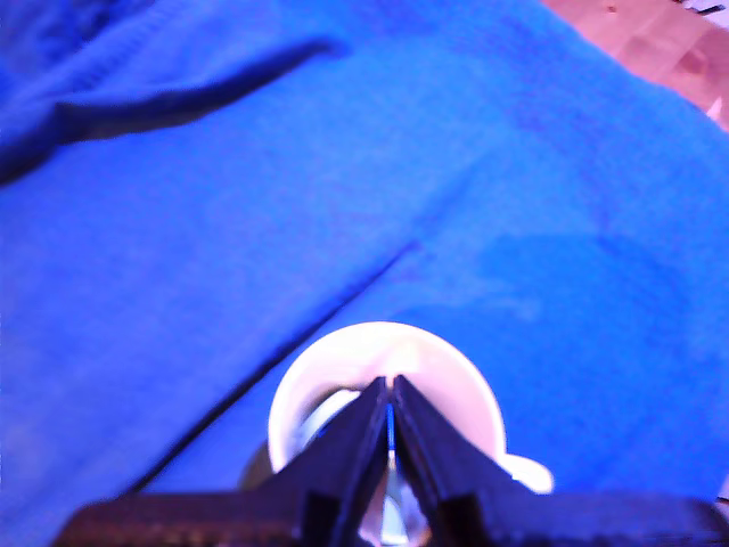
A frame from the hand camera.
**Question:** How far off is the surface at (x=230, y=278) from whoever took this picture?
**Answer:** ~285 millimetres.

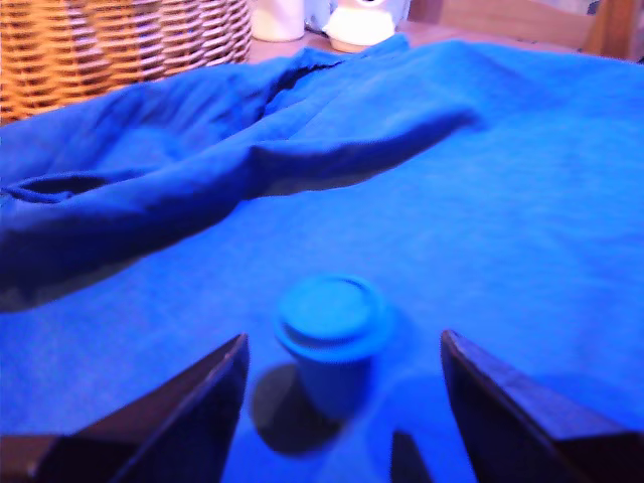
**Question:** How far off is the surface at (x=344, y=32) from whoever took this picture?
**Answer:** ~539 millimetres.

